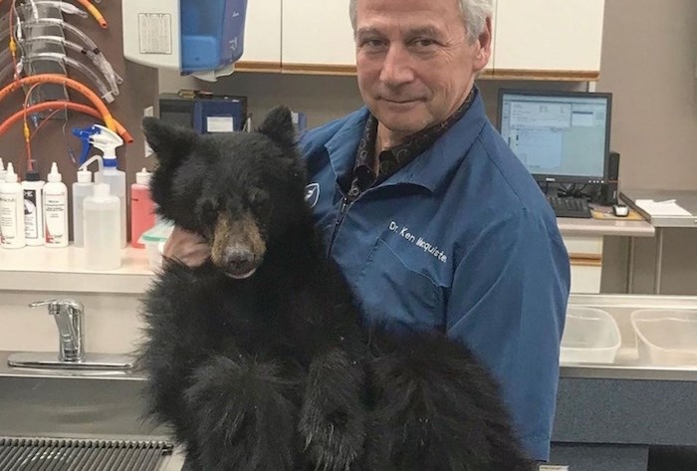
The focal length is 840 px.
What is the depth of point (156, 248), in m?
2.025
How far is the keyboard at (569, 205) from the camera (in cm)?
395.7
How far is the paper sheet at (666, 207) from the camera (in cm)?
398.4
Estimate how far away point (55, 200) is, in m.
2.191
